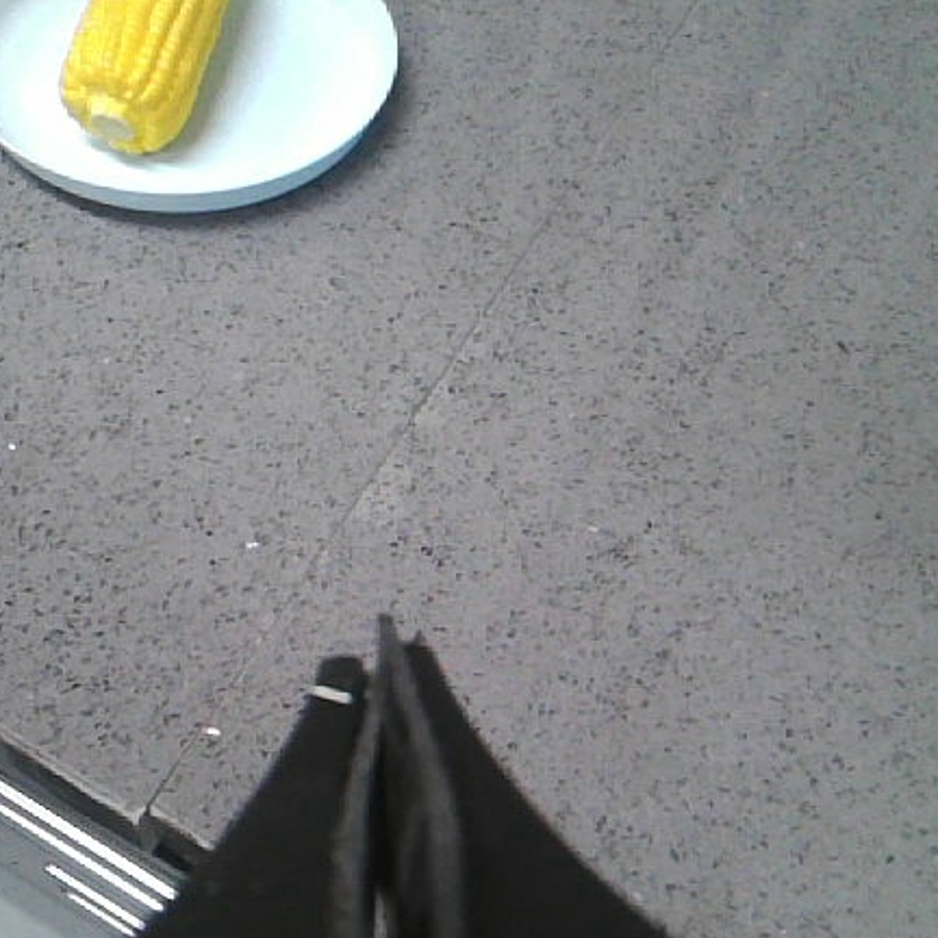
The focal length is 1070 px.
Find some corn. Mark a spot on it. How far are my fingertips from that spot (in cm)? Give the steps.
Where the fingertips would meet: pixel (389, 735), depth ≈ 11.7 cm
Corn: pixel (155, 16), depth ≈ 41.4 cm
Ahead = object depth - fingertip depth = 41.4 - 11.7 = 29.7 cm
Right of the fingertips ≈ -8.3 cm
Down from the fingertips ≈ -19.6 cm
Total distance = sqrt(ahead^2 + right^2 + down^2) = sqrt(29.7^2 + (-8.3)^2 + (-19.6)^2) = 36.5 cm
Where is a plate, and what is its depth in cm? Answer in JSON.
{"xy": [305, 64], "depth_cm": 47.3}
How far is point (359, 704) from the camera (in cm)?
9.9
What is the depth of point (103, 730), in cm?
30.7
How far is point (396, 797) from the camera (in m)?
0.088
